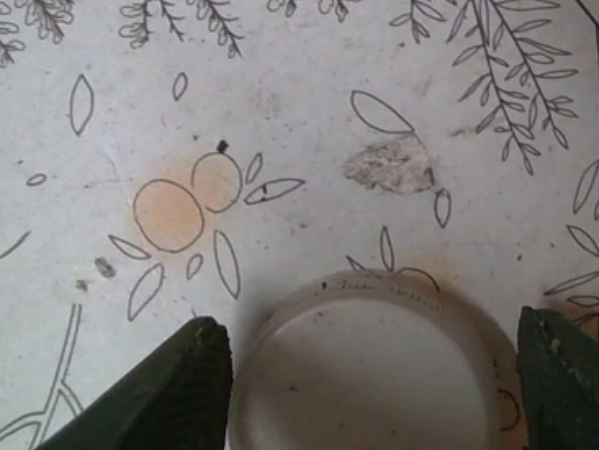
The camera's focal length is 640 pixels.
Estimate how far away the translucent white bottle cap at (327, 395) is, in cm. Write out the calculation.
True span ≈ 4.0 cm
Edges: (234, 395), (496, 395)
Span in pixels = 496 − 234 = 262 px
Depth = focal length × true span ÷ span in pixels = 640 × 4.0 ÷ 262 = 9.8 cm
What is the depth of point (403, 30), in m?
0.104
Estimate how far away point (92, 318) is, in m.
0.105
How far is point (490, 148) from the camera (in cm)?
10.2
